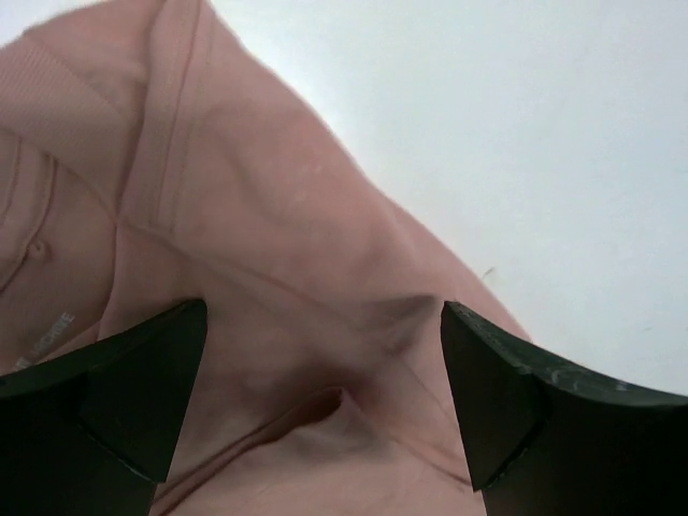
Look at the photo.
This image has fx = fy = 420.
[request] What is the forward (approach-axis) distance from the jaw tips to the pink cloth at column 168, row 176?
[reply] 0.022 m
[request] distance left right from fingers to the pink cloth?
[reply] 0.047 m to the left
